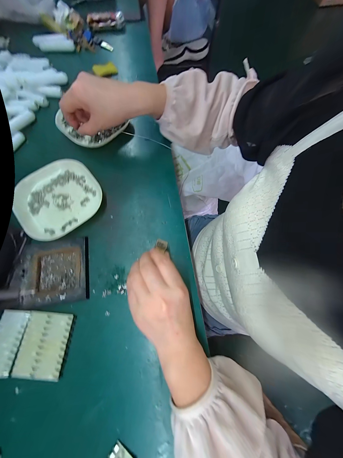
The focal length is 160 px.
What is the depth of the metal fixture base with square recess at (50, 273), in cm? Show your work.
Endpoints: (0, 289), (89, 289)
True size ≈ 14.6 cm
Size in pixels = 89 − 0 = 89 px
Distance from the camera = focal length × true size / size in pixels = 160 × 14.6 / 89 = 26.2 cm
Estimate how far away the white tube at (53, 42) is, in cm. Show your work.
Endpoints: (33, 43), (73, 43)
True size ≈ 11.0 cm
Size in pixels = 73 − 33 = 40 px
Distance from the camera = focal length × true size / size in pixels = 160 × 11.0 / 40 = 44.0 cm
